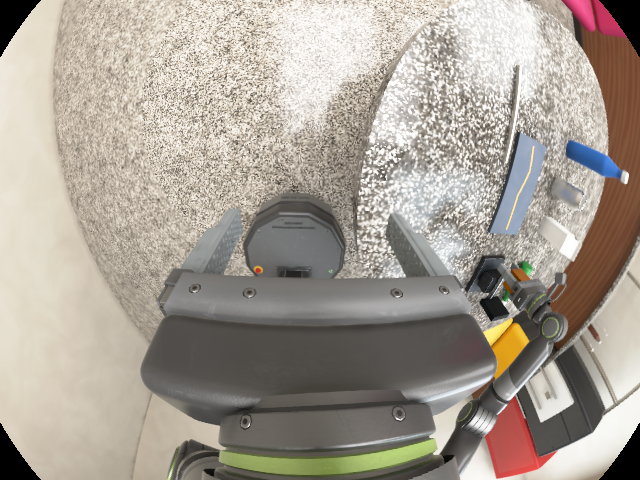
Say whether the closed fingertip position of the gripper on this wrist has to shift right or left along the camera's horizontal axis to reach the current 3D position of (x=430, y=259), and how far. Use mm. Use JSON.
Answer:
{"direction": "right", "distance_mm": 64}

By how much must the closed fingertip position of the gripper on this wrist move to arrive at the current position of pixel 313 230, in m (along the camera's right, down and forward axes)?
(-0.026, -0.029, 0.837)

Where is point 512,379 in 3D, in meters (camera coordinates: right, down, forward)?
(0.425, 0.308, 0.287)

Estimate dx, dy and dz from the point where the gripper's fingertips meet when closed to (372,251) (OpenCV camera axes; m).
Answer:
(0.116, 0.038, 0.303)

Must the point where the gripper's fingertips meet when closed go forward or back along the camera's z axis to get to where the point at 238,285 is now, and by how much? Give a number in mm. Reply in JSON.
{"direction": "back", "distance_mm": 91}

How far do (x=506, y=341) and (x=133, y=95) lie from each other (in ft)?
10.223

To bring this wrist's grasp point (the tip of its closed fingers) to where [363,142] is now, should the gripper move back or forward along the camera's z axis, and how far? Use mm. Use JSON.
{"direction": "forward", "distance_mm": 208}

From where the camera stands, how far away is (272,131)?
0.983 meters

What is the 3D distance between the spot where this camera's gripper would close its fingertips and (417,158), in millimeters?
297

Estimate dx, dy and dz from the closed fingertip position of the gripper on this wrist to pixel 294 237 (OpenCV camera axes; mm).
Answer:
(-114, 2, 853)

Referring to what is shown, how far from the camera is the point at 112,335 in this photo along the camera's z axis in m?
1.478

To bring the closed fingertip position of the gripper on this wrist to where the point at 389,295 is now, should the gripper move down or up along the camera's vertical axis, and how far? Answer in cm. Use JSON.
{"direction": "down", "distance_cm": 3.3}

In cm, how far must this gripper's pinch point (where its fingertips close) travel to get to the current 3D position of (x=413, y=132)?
29.3

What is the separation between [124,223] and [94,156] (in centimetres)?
56.3

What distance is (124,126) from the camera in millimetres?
839

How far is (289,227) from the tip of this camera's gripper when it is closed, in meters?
0.833

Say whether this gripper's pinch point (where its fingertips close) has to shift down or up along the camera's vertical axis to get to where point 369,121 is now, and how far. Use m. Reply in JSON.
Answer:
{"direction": "up", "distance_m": 0.196}

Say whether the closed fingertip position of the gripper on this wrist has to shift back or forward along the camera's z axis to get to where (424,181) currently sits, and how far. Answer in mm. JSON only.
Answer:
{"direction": "forward", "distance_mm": 219}

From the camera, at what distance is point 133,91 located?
2.420 ft

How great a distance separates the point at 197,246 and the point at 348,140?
1063mm
